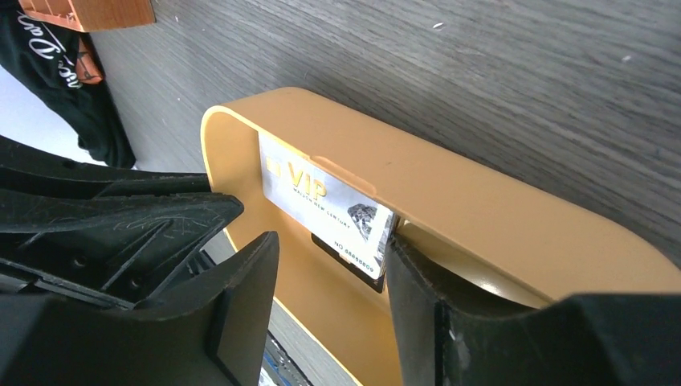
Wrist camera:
1. Range to the spot at (296,63)? Answer in cm.
15.6
2. Judging from the image, how far is the spot at (200,155) from the spot at (132,322)? Answer in cm.
27.8
3. What's the distance between the spot at (630,182) and the spot at (296,63)? Answer in cm.
12.8
4. how far away is the spot at (630,182) from the camera in this shot
Answer in cm.
8.4
5. How far back from the lens is the spot at (225,194)? Answer in cm.
18.2
